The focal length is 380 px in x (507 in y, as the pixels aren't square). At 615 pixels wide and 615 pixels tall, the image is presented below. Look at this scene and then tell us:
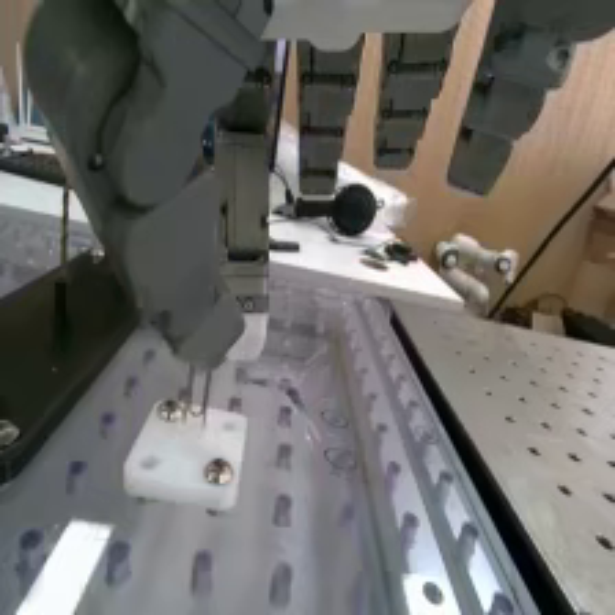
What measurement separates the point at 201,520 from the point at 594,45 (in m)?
3.23

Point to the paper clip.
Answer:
(207, 391)

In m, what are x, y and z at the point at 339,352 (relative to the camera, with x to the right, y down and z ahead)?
(0.018, 0.023, 0.250)

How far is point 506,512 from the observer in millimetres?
166

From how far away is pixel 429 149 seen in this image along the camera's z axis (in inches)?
93.49

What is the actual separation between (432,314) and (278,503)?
26.2 centimetres

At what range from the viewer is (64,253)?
0.20 m

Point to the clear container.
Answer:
(333, 415)

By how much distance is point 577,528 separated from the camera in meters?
0.16

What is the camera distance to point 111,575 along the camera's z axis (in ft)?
0.34

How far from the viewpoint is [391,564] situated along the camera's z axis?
12.7 cm

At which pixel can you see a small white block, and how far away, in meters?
[193, 473], 0.131 meters

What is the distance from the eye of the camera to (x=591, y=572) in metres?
0.14

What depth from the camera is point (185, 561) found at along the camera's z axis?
4.44 inches

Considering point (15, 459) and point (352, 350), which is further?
point (352, 350)

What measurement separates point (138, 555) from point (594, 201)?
3333 millimetres

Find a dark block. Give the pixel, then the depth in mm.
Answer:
(48, 363), 162 mm

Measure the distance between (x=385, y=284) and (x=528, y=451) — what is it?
466mm

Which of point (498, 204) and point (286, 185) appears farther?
point (498, 204)

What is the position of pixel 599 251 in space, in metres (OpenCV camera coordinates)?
(2.040, -0.294, 2.638)

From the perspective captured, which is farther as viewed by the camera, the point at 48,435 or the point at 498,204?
the point at 498,204
